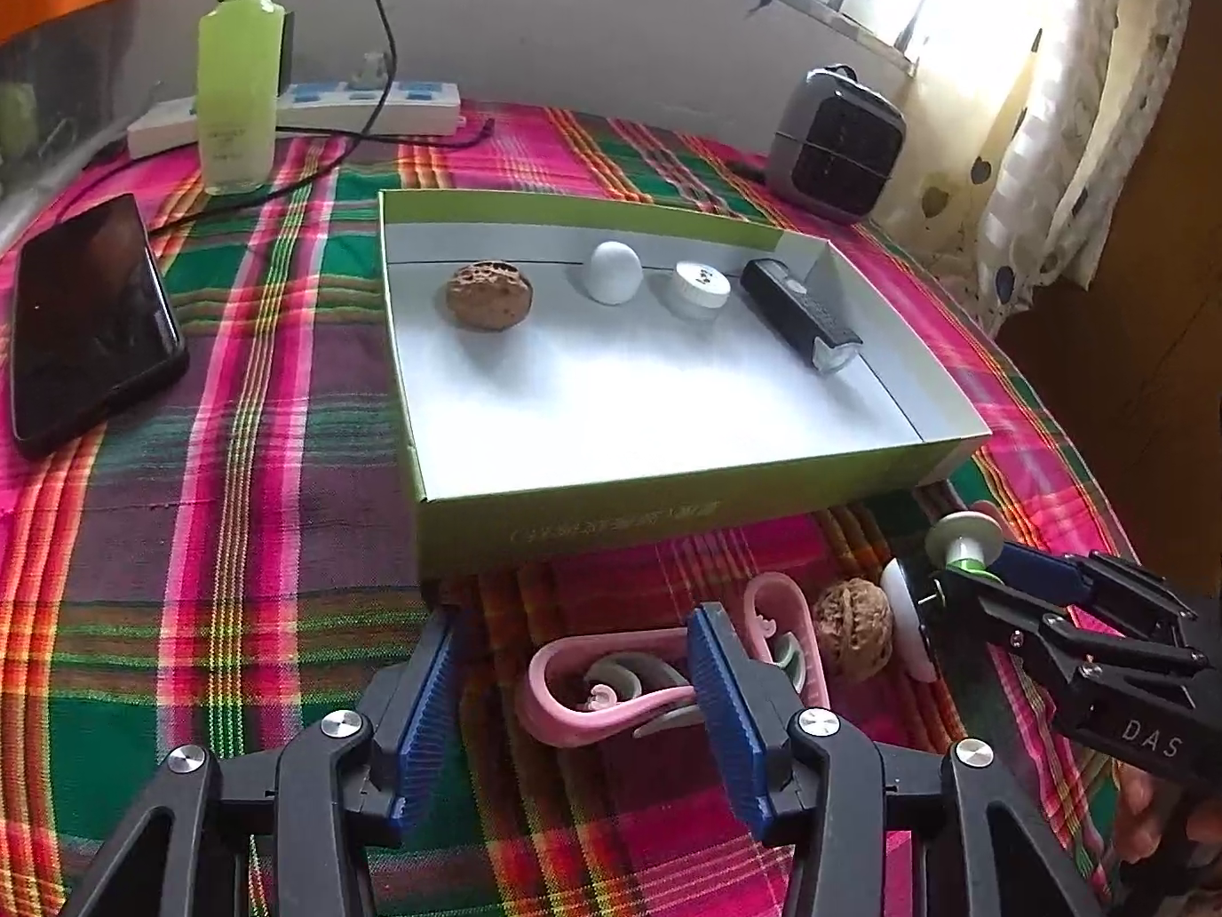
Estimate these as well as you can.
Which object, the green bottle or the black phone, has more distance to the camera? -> the green bottle
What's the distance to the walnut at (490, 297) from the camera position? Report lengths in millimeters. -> 176 millimeters
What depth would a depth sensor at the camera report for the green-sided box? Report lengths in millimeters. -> 176 millimeters
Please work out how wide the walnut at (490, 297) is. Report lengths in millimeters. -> 30 millimeters
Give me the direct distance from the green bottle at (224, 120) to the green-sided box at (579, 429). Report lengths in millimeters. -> 249 millimeters
